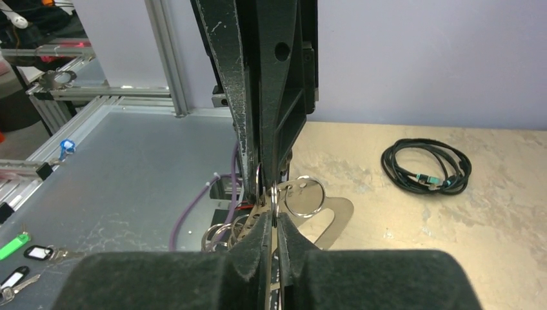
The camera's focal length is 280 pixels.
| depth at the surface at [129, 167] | 61.2 cm |
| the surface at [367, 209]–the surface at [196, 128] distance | 46.0 cm |
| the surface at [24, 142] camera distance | 195.2 cm |
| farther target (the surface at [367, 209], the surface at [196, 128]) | The surface at [196, 128] |
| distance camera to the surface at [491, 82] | 66.6 cm |
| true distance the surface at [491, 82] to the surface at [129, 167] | 86.7 cm |
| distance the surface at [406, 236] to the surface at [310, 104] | 38.7 cm |
